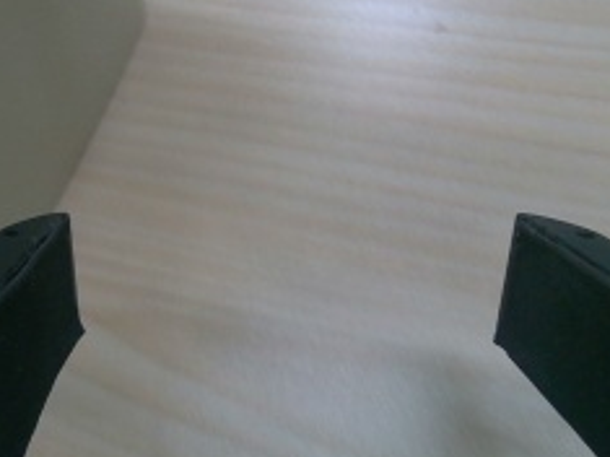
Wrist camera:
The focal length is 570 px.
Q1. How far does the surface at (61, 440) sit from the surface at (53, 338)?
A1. approximately 4.9 cm

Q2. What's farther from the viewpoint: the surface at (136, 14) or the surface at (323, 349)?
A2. the surface at (136, 14)

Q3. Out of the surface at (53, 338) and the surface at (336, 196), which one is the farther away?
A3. the surface at (336, 196)

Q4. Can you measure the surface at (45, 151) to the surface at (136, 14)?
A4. approximately 6.7 cm

